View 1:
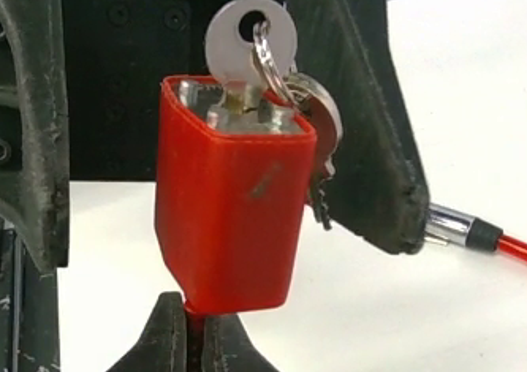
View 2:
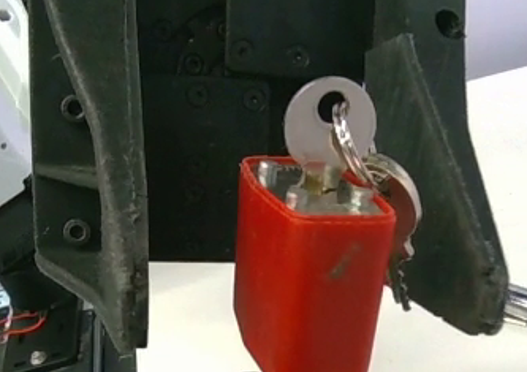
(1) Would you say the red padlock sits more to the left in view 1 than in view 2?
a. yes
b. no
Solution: a.
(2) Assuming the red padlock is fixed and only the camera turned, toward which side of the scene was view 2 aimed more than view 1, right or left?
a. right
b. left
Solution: b.
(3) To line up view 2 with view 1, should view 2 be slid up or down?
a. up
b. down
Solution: a.
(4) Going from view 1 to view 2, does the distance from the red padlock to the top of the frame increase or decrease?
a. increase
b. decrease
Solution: a.
